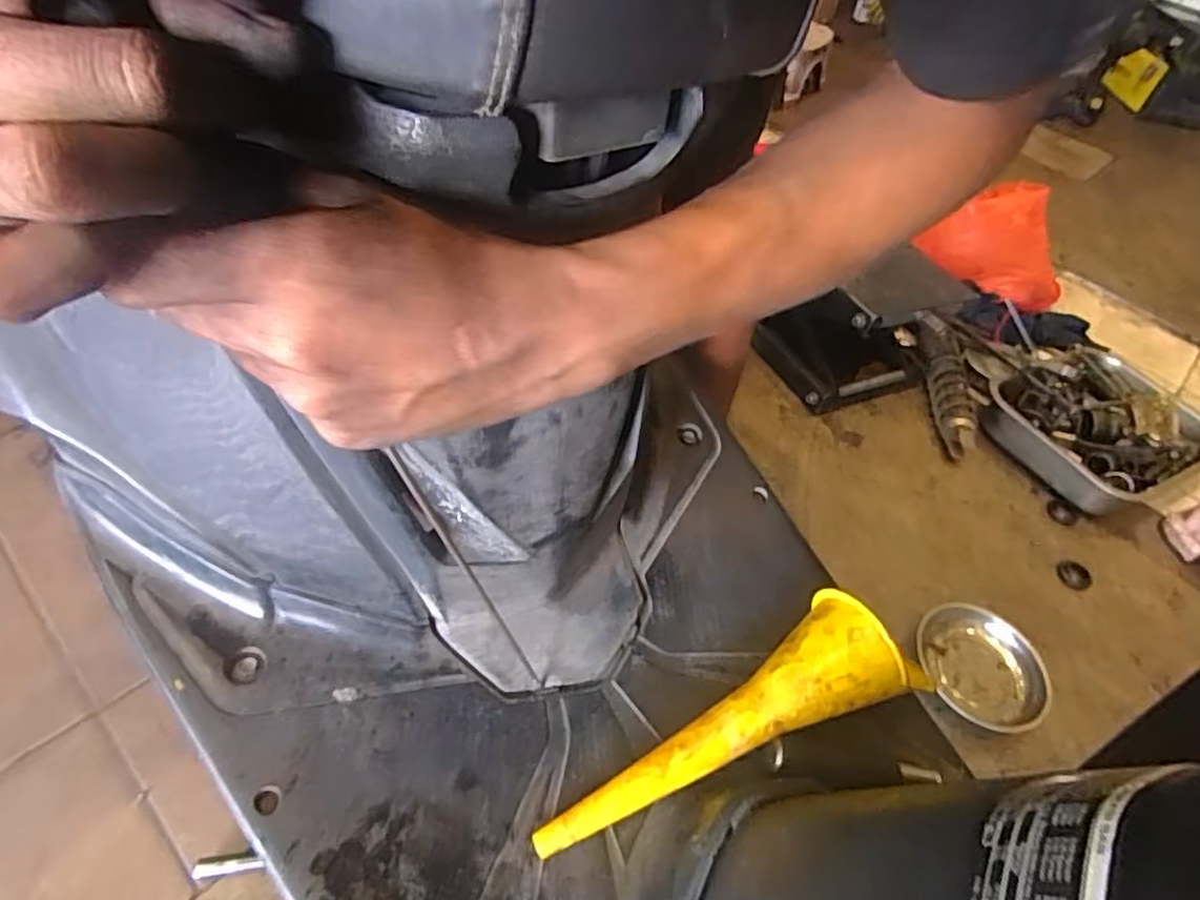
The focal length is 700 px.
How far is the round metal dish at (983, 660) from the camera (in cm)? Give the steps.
Endpoints: (923, 616), (1042, 720)
Real span ≈ 17.5 cm
Span in the image = √((1042 - 923)² + (720 - 616)²) = 158 px
Distance from the camera = focal length · real span / span in the image = 700 · 17.5 / 158 = 77.5 cm
